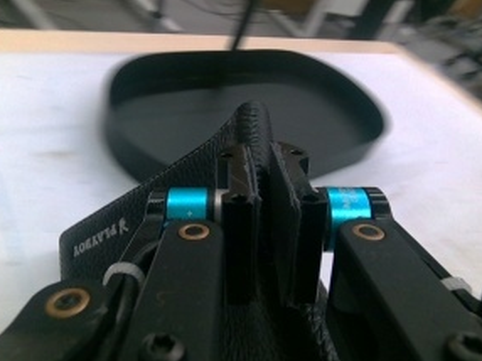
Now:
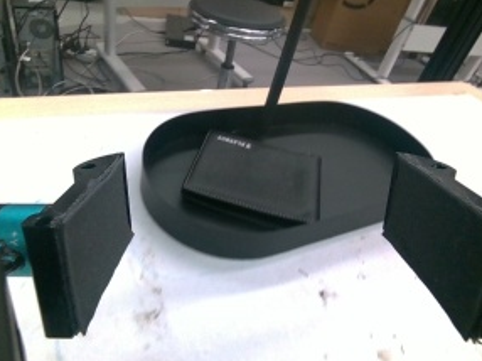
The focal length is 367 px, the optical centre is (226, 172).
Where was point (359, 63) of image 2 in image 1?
[285, 22]
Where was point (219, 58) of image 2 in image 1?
[145, 6]
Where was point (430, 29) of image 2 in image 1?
out of view
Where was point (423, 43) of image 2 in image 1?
[344, 5]
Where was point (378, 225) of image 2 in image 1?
[339, 172]
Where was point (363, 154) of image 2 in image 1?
[318, 105]
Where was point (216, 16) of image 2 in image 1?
out of view
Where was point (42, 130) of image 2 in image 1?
out of view
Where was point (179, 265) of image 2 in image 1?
hidden
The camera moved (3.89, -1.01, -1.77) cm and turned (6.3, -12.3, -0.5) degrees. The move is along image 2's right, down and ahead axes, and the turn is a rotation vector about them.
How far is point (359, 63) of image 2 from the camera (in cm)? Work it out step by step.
Same point in image 1: (285, 22)
Lens distortion: small
Corrected for the turn = (285, 22) rotated by (-6.3, 12.3, 0.5) degrees = (367, 61)
Parallax in x = 367 - 359 = 8 px, too small to triangulate
Depth by eye ≈ 240.8 cm
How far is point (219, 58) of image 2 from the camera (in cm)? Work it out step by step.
Same point in image 1: (145, 6)
Lens distortion: small
Corrected for the turn = (145, 6) rotated by (-6.3, 12.3, 0.5) degrees = (228, 55)
Parallax in x = 228 - 219 = 9 px, too small to triangulate
Depth by eye ≈ 196.1 cm
